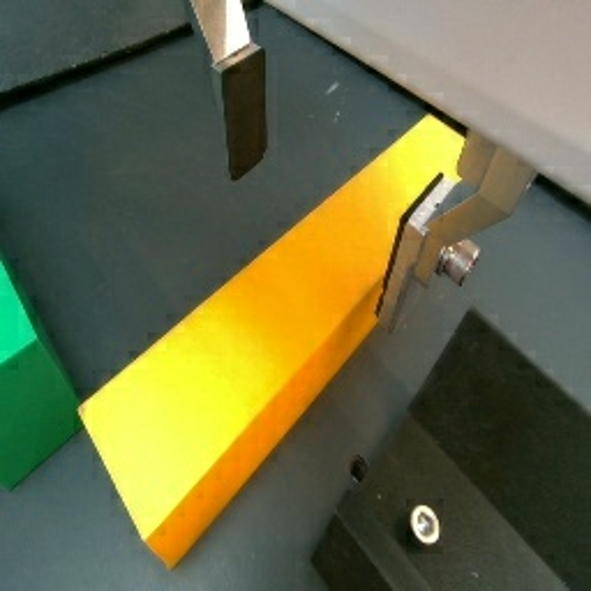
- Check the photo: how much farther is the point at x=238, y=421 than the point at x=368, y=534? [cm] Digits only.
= 2.3
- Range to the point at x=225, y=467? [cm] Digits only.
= 11.0
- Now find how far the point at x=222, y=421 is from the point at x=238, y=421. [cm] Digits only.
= 0.5
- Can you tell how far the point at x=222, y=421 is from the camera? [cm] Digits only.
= 10.7
